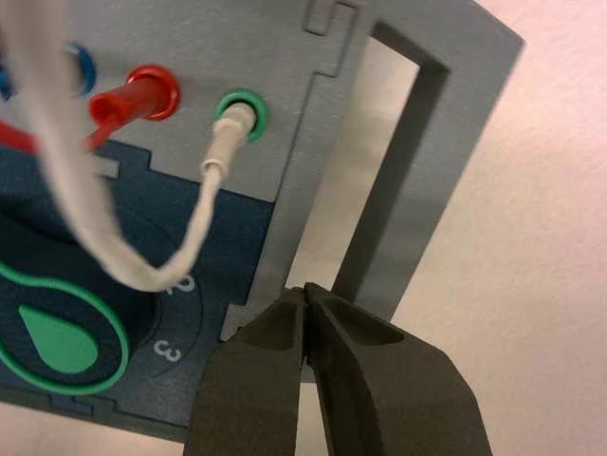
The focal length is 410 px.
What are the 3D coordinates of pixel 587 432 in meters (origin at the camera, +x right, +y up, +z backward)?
(0.189, -0.136, -0.279)

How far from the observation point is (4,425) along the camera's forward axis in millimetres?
276

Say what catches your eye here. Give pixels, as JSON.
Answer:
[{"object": "white wire", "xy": [83, 204]}]

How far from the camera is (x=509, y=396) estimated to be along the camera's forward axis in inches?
10.45

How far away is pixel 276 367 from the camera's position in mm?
78

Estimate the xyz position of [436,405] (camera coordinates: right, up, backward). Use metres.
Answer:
(0.023, -0.031, -0.072)

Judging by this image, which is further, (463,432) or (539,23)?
(539,23)

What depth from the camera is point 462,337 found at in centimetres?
24.6

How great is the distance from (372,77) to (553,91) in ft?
0.27

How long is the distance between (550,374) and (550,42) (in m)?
0.19

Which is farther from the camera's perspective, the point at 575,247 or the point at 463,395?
the point at 575,247

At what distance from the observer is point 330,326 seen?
0.330ft

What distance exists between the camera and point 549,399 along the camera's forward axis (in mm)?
267

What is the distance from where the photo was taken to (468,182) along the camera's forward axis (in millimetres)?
206

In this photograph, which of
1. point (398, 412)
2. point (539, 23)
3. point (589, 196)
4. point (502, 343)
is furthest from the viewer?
point (502, 343)

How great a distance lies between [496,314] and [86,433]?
0.943 feet

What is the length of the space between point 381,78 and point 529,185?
93 mm

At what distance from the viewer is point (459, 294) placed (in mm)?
233
